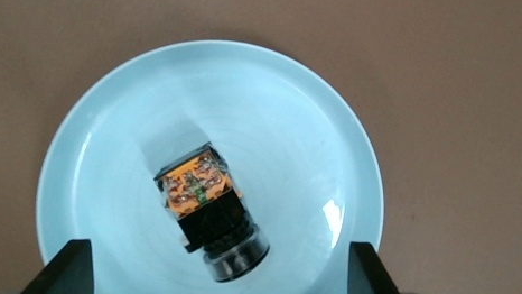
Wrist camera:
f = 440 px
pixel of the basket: not found
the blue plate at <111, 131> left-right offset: left by 6 cm
